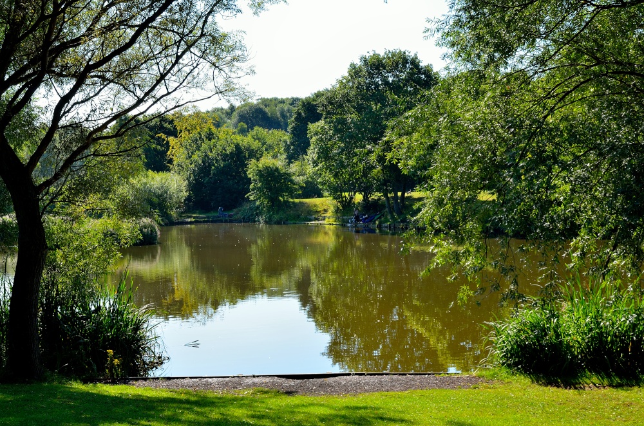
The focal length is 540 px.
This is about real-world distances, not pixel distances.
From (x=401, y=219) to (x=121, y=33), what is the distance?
31.0 meters

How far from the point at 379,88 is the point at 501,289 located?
24.0 meters

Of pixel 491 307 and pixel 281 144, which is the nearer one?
pixel 491 307

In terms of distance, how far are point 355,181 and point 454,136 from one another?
32.9 m

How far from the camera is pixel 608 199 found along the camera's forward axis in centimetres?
689

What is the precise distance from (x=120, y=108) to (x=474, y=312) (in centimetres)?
1003

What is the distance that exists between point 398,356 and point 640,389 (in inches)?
197

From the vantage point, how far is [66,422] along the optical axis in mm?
5715

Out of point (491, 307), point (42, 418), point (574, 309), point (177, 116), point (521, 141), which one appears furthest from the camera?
point (491, 307)

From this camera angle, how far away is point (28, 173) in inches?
308

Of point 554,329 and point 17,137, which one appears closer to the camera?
point 554,329

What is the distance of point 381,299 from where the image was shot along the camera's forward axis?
16844mm

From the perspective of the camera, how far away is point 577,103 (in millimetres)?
9086

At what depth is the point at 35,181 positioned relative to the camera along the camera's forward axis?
1109 cm

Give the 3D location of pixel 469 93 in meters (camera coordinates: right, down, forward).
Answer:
(2.74, -2.21, 9.99)

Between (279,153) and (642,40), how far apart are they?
219 ft

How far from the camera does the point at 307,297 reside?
1772 centimetres

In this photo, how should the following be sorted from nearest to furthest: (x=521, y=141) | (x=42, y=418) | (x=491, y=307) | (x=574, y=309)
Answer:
(x=42, y=418) → (x=521, y=141) → (x=574, y=309) → (x=491, y=307)

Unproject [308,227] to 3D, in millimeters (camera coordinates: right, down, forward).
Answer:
(-1118, 1228, 45688)

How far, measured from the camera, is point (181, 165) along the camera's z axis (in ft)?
200

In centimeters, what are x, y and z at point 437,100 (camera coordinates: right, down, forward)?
(242, -236, 1127)

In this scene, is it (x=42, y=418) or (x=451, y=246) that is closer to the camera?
(x=42, y=418)

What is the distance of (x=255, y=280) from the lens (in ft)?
68.3
